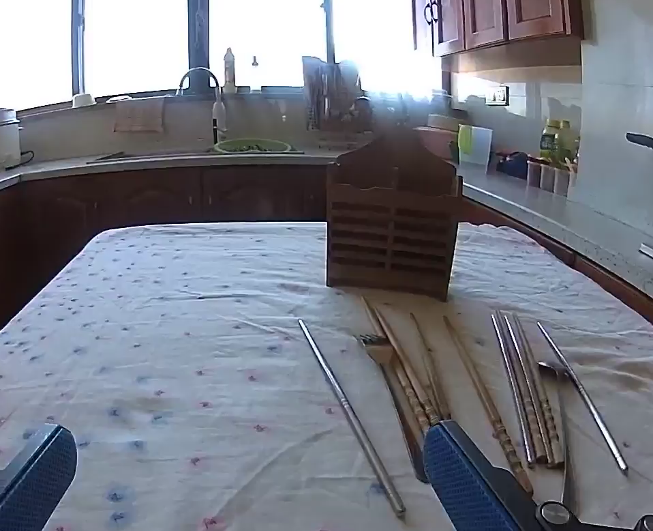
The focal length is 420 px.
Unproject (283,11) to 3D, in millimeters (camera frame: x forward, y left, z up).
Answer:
(1906, 162, 1329)

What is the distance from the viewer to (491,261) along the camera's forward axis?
0.62m

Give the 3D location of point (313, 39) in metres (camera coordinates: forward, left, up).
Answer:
(1.982, 0.021, 1.177)

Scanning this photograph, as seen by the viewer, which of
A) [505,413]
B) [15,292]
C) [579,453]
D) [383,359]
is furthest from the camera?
[15,292]

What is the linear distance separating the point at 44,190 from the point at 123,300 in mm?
1242

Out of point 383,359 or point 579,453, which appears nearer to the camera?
point 579,453

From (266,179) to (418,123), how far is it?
0.91m

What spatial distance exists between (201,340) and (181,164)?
3.849 feet

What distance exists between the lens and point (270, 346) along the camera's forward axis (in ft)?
1.14

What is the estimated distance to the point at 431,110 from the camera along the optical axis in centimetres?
199.4

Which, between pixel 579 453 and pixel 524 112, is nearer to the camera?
pixel 579 453

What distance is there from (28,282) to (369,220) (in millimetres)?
1471

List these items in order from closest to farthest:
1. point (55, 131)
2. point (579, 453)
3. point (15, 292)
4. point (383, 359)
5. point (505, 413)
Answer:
point (579, 453)
point (505, 413)
point (383, 359)
point (15, 292)
point (55, 131)

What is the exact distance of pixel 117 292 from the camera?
0.43m

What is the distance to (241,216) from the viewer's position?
1475 millimetres

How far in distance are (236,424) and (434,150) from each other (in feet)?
5.83

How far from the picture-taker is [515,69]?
1.55 m

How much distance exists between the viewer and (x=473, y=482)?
0.08 m

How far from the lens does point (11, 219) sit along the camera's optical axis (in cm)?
120.9

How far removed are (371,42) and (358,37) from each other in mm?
70

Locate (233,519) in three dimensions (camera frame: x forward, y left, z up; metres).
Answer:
(0.180, 0.042, -0.127)

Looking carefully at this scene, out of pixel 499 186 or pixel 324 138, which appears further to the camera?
pixel 324 138

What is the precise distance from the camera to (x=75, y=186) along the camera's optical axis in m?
1.31
